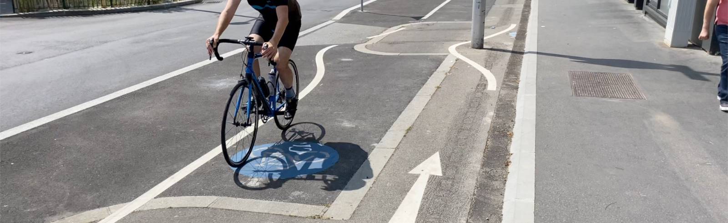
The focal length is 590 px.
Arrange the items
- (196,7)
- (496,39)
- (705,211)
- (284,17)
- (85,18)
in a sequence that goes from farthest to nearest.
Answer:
(196,7)
(85,18)
(496,39)
(284,17)
(705,211)

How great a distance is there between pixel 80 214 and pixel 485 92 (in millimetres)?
5000

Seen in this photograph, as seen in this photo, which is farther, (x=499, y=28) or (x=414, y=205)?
(x=499, y=28)

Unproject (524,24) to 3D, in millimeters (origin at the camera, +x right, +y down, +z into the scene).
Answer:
(4076, -2208, 14992)

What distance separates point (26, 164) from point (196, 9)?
53.0ft

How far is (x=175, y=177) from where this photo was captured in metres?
5.01

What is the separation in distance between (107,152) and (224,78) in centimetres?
328

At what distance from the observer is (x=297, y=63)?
393 inches

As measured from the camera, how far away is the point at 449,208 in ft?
14.0

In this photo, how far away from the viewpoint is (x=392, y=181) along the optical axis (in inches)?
187

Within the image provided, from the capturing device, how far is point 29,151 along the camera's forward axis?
5.78 meters

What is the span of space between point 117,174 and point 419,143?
2.74 m

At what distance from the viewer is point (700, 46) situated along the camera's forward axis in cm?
1018

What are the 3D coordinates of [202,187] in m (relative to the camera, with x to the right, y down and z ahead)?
(-1.30, 0.61, 4.75)

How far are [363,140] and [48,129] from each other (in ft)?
11.6

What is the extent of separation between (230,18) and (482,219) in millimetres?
2757

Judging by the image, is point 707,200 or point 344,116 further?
point 344,116

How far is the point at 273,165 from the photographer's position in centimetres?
518

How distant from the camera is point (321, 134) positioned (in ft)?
19.9

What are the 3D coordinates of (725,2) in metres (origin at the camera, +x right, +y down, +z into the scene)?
(4.05, -1.22, 6.63)

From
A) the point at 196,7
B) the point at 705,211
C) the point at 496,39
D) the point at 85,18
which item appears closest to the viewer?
the point at 705,211

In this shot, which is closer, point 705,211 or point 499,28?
point 705,211

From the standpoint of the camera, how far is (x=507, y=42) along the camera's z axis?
470 inches
